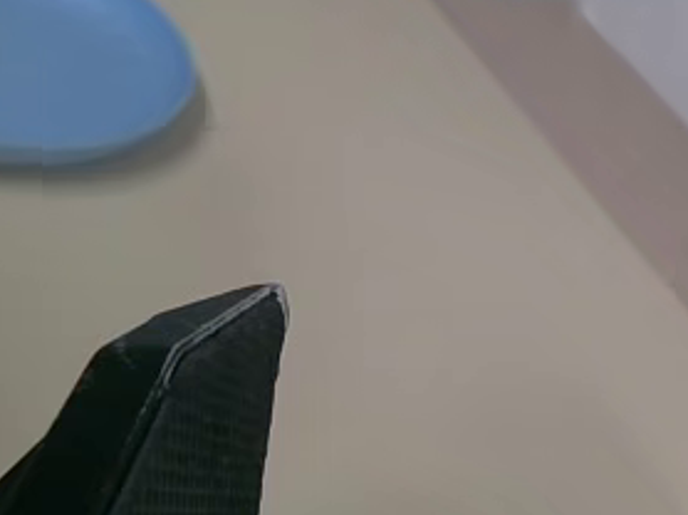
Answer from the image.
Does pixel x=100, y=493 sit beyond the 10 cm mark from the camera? no
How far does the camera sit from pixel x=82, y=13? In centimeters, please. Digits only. 52.1
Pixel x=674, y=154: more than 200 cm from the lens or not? no
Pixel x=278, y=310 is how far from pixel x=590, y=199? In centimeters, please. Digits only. 53.2
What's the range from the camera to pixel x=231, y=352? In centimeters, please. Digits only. 8.8
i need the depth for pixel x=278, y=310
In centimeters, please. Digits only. 10.1
